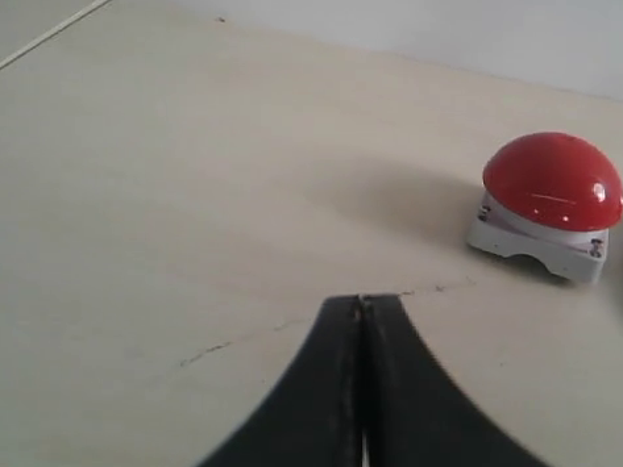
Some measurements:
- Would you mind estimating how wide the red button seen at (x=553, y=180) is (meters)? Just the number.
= 0.087
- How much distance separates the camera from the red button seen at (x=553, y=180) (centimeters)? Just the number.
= 40.6
